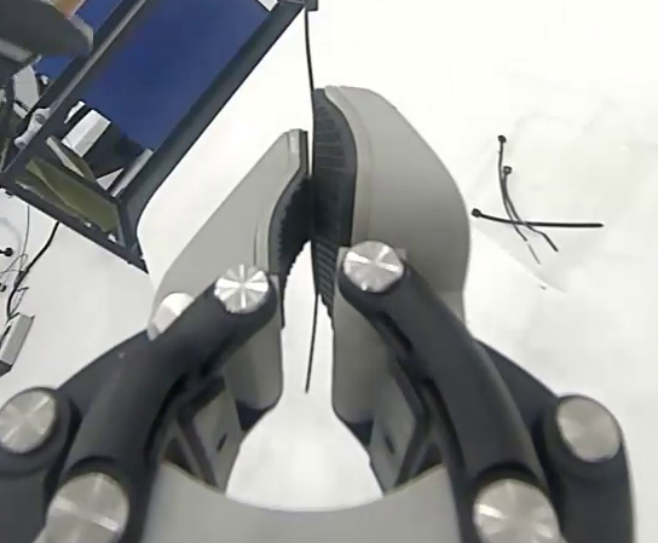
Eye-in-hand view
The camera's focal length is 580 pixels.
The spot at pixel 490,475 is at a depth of 2.8 inches.
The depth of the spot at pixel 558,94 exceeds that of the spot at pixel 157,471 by 11.5 inches.
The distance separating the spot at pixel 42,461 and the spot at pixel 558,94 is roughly 14.5 inches.
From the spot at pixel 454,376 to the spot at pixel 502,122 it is 13.6 inches.
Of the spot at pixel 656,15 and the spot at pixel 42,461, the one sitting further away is the spot at pixel 656,15.
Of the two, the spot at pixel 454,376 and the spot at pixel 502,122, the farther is the spot at pixel 502,122.
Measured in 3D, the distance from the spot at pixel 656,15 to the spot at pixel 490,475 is 14.5 inches.
